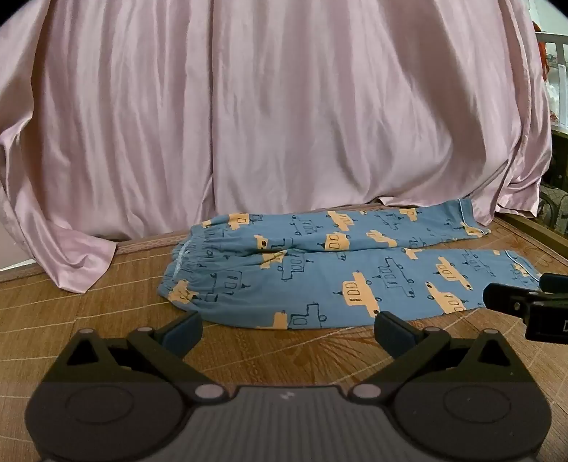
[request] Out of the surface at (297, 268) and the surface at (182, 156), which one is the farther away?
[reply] surface at (182, 156)
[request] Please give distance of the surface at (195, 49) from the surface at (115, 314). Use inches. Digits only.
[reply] 18.2
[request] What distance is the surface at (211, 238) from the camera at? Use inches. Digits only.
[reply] 16.8
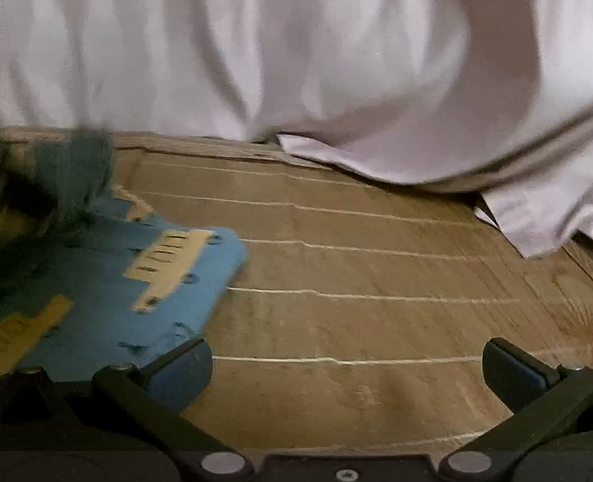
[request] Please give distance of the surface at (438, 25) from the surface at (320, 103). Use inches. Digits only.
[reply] 6.3
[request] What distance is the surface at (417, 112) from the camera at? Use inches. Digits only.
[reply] 16.9
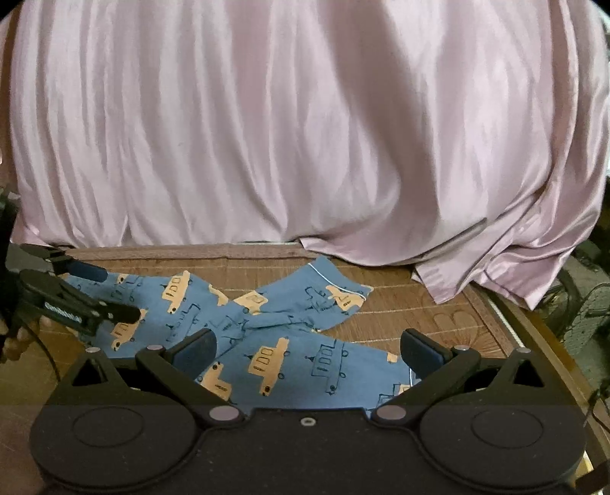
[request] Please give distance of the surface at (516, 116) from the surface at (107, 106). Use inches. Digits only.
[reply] 30.8
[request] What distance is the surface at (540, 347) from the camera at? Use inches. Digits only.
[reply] 14.8
